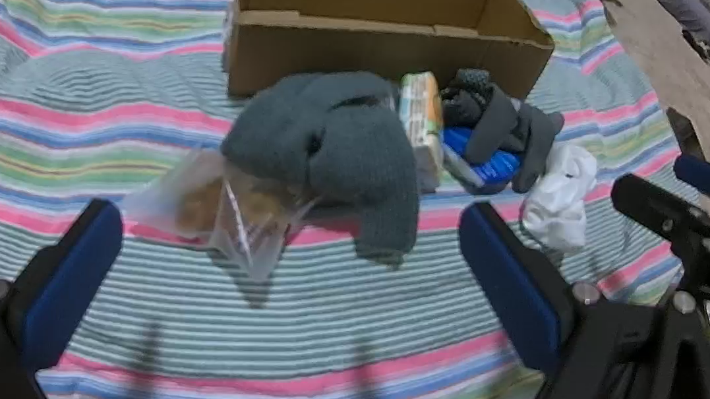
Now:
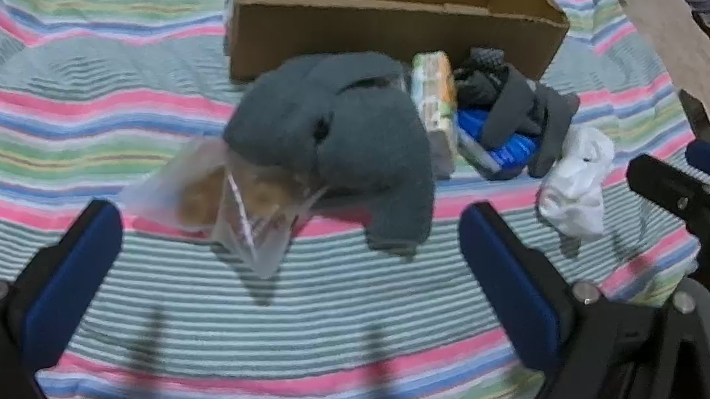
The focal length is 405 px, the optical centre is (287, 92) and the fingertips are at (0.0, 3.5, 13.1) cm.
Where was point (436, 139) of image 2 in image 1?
[421, 155]
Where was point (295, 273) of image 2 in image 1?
[287, 279]
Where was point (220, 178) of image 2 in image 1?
[217, 188]
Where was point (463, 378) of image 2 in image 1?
[448, 382]
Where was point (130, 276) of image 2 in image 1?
[129, 278]
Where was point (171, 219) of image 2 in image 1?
[170, 225]
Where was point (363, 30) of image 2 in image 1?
[355, 50]
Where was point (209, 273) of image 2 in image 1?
[206, 277]
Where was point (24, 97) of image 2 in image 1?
[28, 106]
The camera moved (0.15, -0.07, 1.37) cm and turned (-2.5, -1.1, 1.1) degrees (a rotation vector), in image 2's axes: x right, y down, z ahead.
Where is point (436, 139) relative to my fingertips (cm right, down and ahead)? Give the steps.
Match in image 1: (421, 155)
Lens distortion: small
With the camera's turn undone = (421, 155) rotated by (2.5, 1.1, -1.1) degrees = (430, 135)
Parallax in x = 430 - 436 = -6 px, too small to triangulate
Depth: about 21.2 cm
Right of the camera: about 8.2 cm
Down from the camera: about 2.6 cm
From the fingertips = (right, down, depth) - fingertips = (8.2, 2.6, 21.2) - (0.0, 3.5, 13.1) = (8.2, -0.9, 8.1) cm
If I closed now, would that point be between the fingertips? no
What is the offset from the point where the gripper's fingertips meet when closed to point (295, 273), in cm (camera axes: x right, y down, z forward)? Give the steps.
Match in image 1: (287, 279)
Lens distortion: too large to triangulate
Depth: about 19.9 cm
Right of the camera: about 0.4 cm
Down from the camera: about 9.5 cm
From the fingertips = (right, down, depth) - fingertips = (0.4, 9.5, 19.9) - (0.0, 3.5, 13.1) = (0.4, 6.0, 6.8) cm
If I closed now, would that point be between the fingertips? no
